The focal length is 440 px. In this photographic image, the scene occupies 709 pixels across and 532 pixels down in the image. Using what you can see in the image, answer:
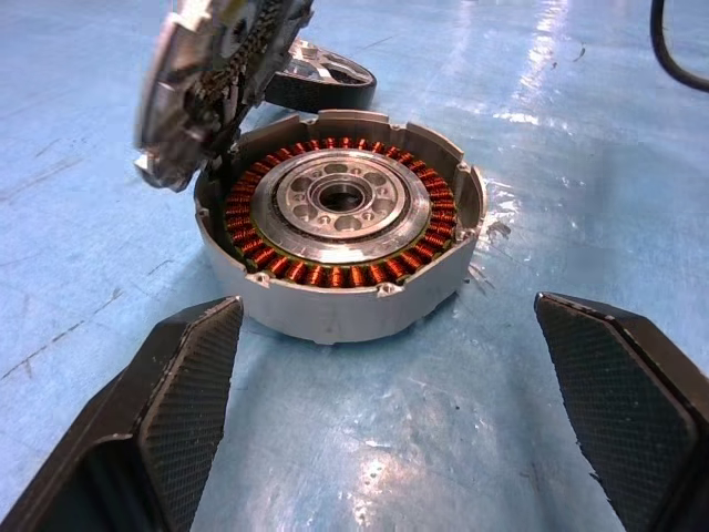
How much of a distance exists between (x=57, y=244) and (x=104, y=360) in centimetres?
6.3

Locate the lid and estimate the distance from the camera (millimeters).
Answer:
[205, 72], 105 millimeters

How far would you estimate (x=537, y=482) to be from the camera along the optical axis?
112 millimetres

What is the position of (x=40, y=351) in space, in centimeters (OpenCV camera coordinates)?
(-9.6, 2.5, 13.2)

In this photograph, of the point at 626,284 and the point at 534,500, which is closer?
the point at 534,500

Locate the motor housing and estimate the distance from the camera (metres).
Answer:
(338, 238), 0.134 metres

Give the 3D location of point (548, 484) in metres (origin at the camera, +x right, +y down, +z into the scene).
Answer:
(0.050, 0.055, 0.111)

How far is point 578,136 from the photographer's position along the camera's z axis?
23.3 centimetres

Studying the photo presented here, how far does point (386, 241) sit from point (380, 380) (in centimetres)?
4.2

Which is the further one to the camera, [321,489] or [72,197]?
[72,197]

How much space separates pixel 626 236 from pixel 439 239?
0.096m

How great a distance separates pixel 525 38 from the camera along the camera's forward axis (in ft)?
1.097

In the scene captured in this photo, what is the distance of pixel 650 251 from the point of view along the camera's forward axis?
174mm

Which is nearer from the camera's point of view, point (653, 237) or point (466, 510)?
point (466, 510)

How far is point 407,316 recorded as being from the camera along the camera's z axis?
0.424 feet

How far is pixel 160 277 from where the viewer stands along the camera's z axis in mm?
154

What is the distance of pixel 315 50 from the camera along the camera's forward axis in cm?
22.6

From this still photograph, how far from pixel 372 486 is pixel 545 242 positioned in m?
0.117

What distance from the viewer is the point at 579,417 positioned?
3.44 inches
